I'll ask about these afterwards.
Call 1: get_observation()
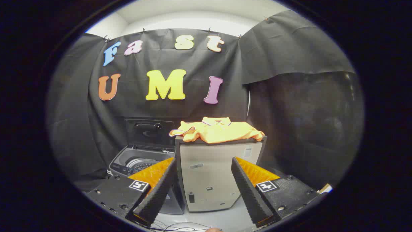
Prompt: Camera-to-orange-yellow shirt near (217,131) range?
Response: ~455 mm

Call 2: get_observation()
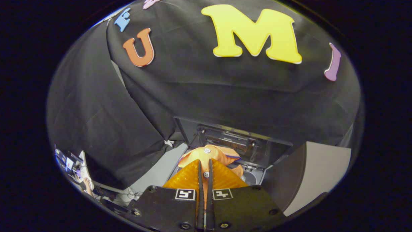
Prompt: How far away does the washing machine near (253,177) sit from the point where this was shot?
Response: ~321 mm

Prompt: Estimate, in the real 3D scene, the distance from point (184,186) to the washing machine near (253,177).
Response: ~378 mm

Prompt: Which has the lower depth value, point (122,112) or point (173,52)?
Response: point (173,52)

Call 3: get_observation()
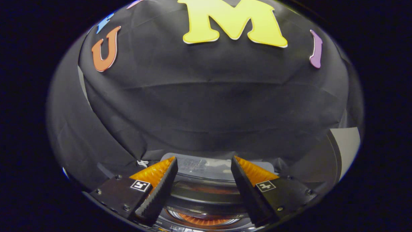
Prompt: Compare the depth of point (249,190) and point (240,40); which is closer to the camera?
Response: point (249,190)

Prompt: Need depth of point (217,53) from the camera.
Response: ~221 mm

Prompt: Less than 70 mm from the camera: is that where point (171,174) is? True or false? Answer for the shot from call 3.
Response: false

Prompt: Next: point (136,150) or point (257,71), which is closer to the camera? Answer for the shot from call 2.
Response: point (257,71)

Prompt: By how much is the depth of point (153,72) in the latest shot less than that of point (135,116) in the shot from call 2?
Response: 667 mm

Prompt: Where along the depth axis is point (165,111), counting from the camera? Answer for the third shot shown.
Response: ~396 mm

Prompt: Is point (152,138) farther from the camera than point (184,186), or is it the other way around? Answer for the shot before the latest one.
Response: point (152,138)

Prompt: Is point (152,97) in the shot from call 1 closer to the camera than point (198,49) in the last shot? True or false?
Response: false

